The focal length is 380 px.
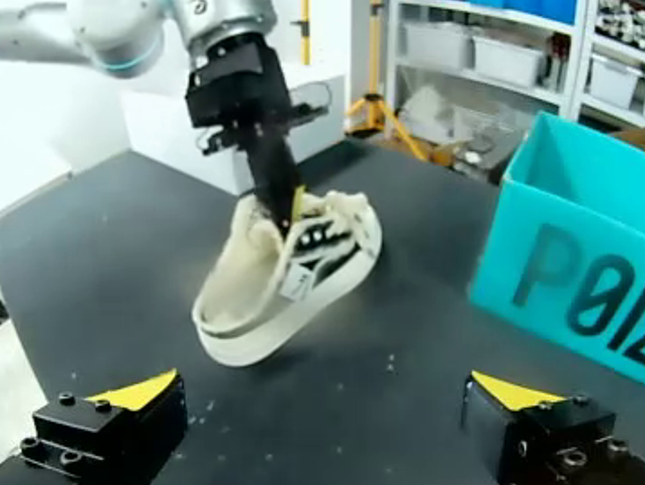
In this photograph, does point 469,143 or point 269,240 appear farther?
point 469,143

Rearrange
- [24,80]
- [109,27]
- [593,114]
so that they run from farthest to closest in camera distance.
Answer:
[593,114]
[24,80]
[109,27]

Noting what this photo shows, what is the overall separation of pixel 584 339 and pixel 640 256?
0.371ft

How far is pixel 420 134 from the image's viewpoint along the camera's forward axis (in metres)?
2.57

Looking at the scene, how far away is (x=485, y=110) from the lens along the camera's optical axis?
87.75 inches

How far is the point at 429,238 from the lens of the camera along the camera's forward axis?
0.49m

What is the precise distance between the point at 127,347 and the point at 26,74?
137.6cm

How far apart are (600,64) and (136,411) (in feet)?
7.39

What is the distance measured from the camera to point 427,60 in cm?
214.9

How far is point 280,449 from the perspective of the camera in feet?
0.89

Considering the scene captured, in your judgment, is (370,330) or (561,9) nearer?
(370,330)

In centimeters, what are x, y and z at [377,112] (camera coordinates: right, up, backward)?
(35.1, 83.6, -234.2)

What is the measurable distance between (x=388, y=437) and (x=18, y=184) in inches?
52.77

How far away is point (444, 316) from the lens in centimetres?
38.3

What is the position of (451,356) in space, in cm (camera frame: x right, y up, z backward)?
(12.4, -10.9, -34.2)

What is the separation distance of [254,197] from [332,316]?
145mm

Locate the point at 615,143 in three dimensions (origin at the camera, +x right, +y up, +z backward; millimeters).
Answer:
(427, 147, -423)

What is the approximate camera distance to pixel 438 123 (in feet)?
8.05

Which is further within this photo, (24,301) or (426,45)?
(426,45)

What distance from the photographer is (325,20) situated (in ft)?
6.74

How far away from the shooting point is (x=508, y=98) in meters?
2.08

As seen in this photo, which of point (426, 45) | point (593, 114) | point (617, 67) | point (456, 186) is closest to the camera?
point (456, 186)

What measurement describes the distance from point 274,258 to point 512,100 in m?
2.30
